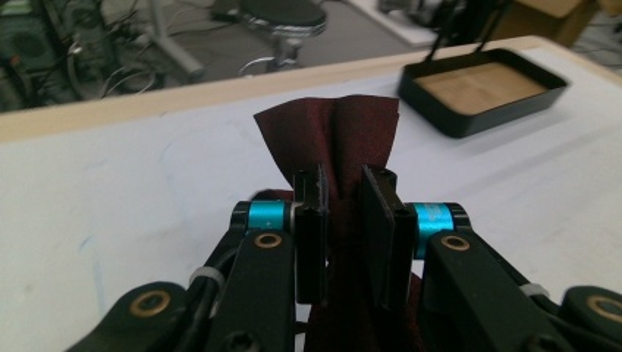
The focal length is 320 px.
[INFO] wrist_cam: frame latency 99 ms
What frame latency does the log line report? The log line reports a frame latency of 99 ms.
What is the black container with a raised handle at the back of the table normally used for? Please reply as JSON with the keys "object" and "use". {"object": "tray", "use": "holding or carrying small items"}
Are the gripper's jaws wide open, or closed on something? Closed on something
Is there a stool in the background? Yes, there is
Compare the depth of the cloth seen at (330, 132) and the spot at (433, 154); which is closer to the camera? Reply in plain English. That would be the cloth seen at (330, 132).
